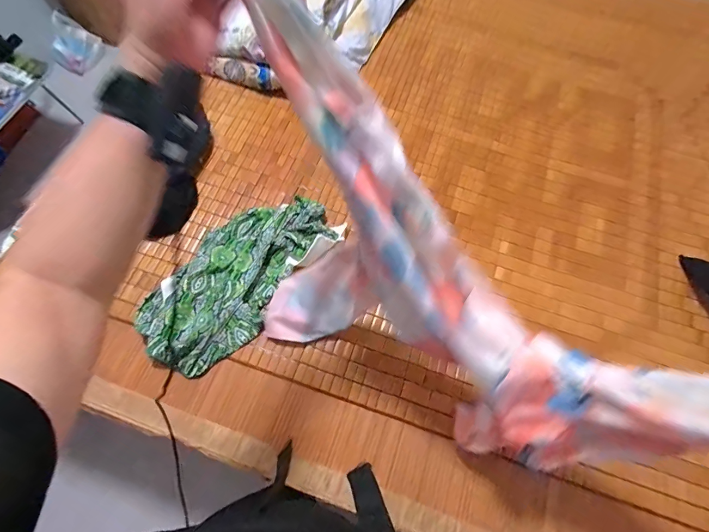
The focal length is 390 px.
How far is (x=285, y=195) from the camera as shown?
0.911 m

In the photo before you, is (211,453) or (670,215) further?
(670,215)

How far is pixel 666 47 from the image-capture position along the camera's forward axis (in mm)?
1203

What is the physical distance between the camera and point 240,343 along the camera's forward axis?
2.507 ft

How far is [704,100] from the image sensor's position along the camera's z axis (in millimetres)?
1066

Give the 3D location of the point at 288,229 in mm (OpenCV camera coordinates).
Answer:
(-140, -77, 822)

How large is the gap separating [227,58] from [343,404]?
876 millimetres

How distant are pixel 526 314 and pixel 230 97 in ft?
2.942

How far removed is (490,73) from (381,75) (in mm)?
311

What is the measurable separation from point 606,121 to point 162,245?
1.166 m

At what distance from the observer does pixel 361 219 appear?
47.5 cm

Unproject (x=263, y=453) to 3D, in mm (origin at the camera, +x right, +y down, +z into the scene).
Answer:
(-163, 336, 695)

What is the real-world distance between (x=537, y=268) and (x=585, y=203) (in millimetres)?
225

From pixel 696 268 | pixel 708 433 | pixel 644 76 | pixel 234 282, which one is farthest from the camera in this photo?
pixel 644 76

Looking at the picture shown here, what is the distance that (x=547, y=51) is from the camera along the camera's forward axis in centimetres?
114.7

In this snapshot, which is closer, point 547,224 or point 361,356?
point 361,356

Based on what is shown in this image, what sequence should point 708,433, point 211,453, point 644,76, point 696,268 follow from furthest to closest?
point 644,76 → point 696,268 → point 211,453 → point 708,433

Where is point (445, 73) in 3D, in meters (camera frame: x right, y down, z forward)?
(0.253, -0.537, 1.078)

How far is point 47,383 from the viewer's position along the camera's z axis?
247 mm

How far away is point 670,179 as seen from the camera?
0.960 metres

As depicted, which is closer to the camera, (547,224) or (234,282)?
(234,282)

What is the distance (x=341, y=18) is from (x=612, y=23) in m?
0.918

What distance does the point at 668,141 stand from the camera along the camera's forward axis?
3.291ft
